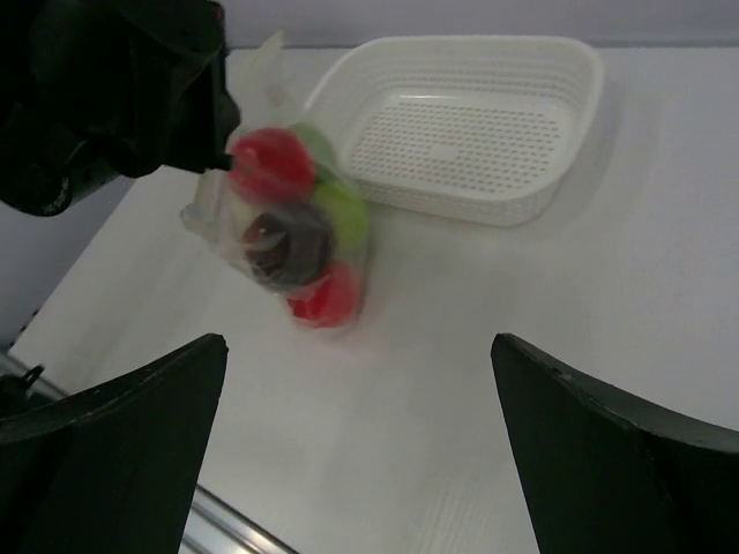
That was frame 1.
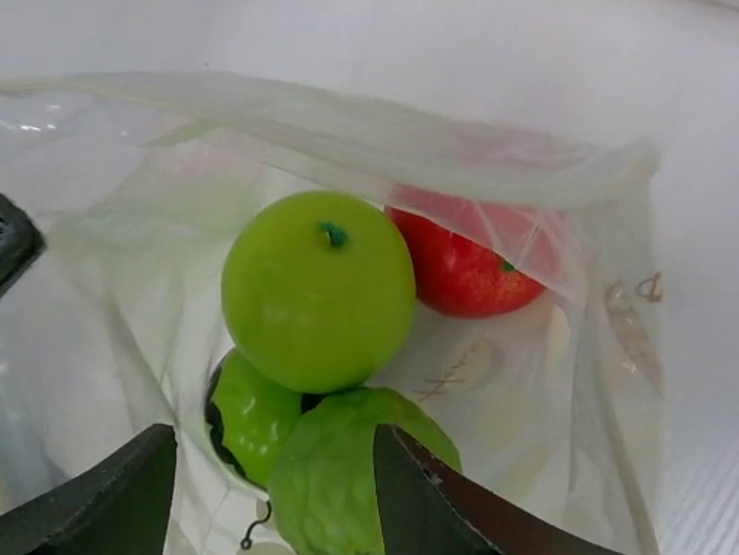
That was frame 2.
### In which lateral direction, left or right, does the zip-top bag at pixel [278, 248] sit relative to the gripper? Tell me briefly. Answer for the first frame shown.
Left, no doubt.

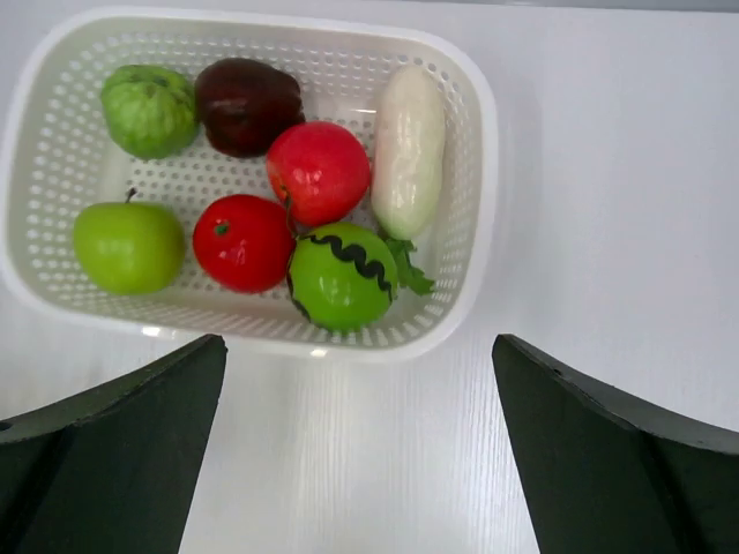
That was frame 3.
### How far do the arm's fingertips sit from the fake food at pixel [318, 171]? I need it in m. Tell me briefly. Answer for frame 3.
About 0.208 m from the fake food at pixel [318, 171].

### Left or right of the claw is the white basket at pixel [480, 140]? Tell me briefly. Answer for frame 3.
Right, that's it.

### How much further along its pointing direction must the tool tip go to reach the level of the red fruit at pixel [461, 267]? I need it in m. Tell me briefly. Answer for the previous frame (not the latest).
Something like 0.124 m.

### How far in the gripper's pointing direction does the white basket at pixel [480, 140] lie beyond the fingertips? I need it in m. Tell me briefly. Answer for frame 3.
0.202 m from the fingertips.

